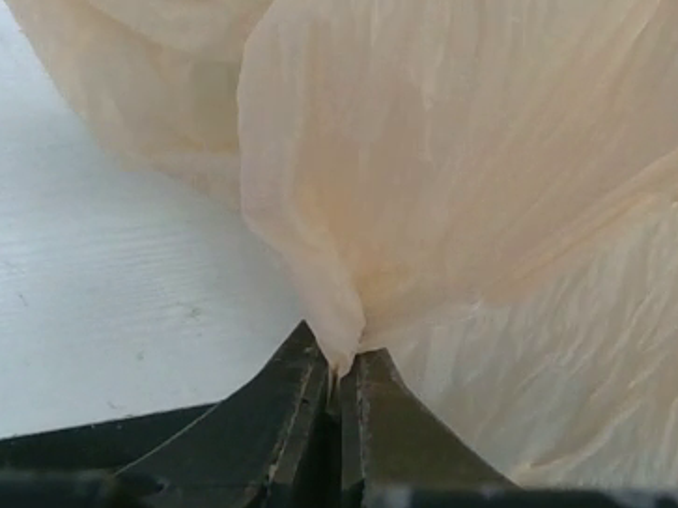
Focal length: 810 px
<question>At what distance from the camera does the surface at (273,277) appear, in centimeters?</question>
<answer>30.6 cm</answer>
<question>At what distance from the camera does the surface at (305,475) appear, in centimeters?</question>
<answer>8.2 cm</answer>
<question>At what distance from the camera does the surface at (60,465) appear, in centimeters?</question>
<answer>30.5 cm</answer>
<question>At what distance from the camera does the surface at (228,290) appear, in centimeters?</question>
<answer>30.2 cm</answer>
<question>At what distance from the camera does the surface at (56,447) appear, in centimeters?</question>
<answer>30.2 cm</answer>
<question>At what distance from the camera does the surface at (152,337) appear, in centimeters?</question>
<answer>29.9 cm</answer>
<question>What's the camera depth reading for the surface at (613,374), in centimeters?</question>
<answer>22.7 cm</answer>
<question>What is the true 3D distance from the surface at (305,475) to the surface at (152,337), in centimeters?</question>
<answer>22.7 cm</answer>
